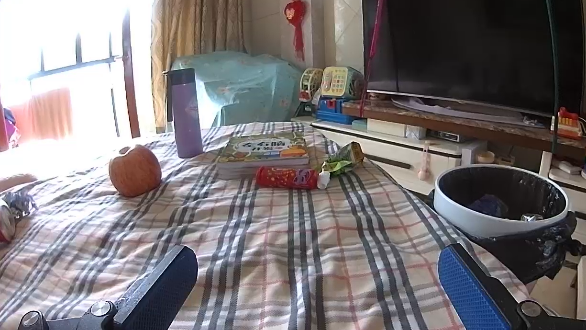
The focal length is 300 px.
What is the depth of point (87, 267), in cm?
23.8
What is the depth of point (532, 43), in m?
0.935
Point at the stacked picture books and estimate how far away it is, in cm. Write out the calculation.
Location: (264, 154)
Edges: (217, 160), (306, 146)
Apparent size = sqrt((306 - 217)**2 + (160 - 146)**2) = 90 px
Real size ~ 17.0 cm
Depth = focal length * real size / apparent size = 300 * 17.0 / 90 = 56.7 cm
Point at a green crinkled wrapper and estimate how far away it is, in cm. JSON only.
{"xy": [344, 164], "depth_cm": 46.1}
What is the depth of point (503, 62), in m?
1.087
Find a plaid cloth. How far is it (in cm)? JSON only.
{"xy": [291, 278], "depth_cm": 25.2}
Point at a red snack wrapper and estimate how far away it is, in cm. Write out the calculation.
Location: (286, 178)
Edges: (255, 177), (317, 179)
Apparent size = sqrt((317 - 255)**2 + (179 - 177)**2) = 62 px
Real size ~ 9.7 cm
Depth = focal length * real size / apparent size = 300 * 9.7 / 62 = 46.9 cm
